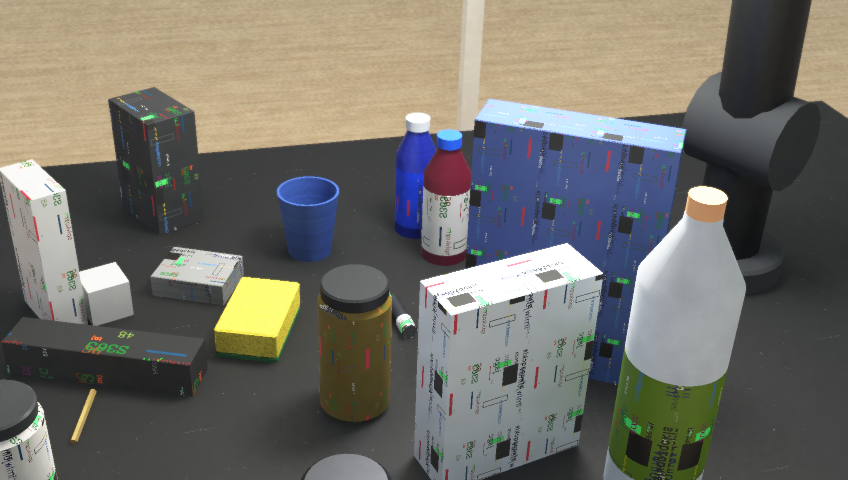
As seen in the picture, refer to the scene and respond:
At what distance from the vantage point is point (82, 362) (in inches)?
41.29

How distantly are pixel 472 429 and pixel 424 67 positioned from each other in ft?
9.350

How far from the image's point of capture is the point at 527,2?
4.333 meters

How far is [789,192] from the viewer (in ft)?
4.858

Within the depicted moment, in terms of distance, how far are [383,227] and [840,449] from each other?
24.51 inches

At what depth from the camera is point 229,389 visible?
106.3 cm

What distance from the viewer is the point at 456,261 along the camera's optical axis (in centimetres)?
128.3

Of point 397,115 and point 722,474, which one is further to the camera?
point 397,115

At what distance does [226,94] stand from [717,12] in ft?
7.060

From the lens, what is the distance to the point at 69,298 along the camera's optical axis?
1118 mm

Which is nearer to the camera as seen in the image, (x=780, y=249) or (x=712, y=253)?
(x=712, y=253)

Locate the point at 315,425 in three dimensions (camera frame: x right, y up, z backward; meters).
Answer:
(-0.108, -0.185, -1.019)

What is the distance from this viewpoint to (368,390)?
3.282 ft

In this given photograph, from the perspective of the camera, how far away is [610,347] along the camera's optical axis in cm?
106.8

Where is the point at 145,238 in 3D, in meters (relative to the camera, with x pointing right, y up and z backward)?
(-0.359, 0.002, -1.314)

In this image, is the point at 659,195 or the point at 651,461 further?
the point at 659,195

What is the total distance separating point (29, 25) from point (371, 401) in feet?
11.087

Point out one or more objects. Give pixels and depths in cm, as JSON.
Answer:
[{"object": "bottle", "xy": [677, 348], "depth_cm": 82.8}]
